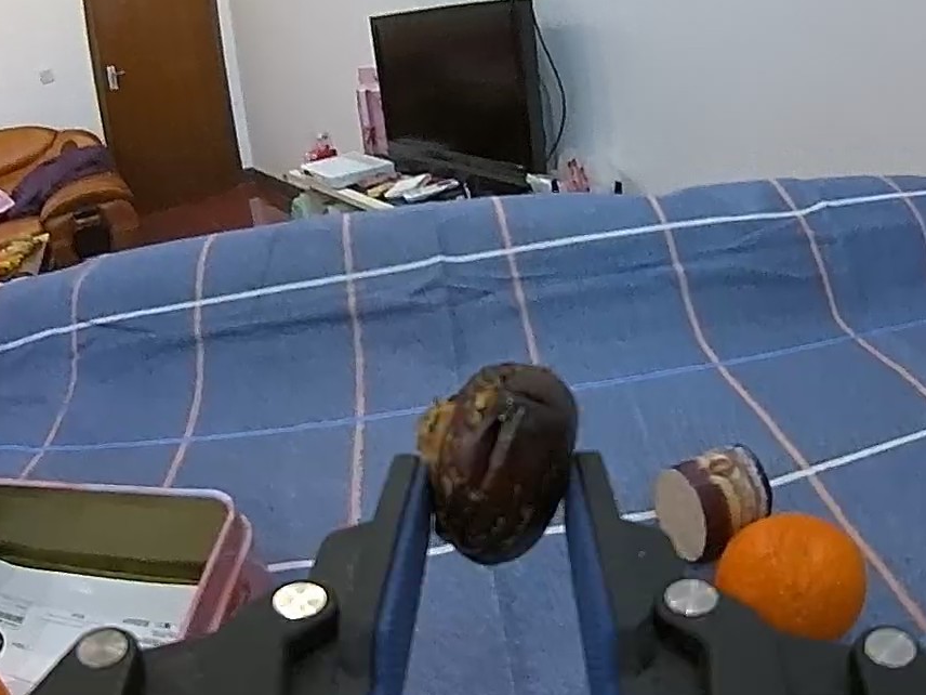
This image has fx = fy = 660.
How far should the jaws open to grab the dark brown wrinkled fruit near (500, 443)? 2.5 cm
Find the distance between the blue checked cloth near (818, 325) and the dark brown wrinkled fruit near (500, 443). 29.7 cm
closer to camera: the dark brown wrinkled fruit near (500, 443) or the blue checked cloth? the dark brown wrinkled fruit
